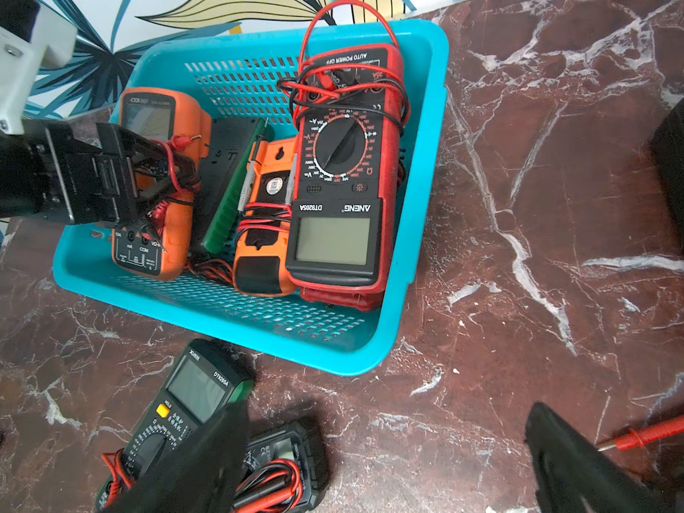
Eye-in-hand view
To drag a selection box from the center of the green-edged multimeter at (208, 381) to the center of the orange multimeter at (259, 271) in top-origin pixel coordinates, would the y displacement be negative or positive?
negative
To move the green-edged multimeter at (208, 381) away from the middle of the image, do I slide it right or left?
left
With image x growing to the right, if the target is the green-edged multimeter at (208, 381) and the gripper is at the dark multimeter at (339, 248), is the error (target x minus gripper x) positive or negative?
negative
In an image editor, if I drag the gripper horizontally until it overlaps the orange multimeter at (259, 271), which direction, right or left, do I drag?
left
